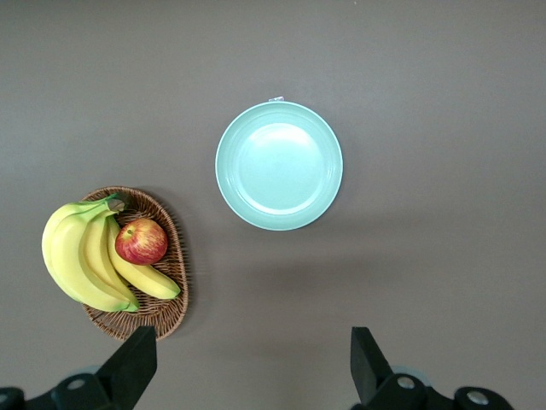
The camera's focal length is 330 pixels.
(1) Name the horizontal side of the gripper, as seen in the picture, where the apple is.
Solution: Left
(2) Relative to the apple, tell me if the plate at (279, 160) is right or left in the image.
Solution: Right
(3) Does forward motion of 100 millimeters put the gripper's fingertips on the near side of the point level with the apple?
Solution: Yes
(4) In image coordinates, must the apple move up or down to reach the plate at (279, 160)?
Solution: Up
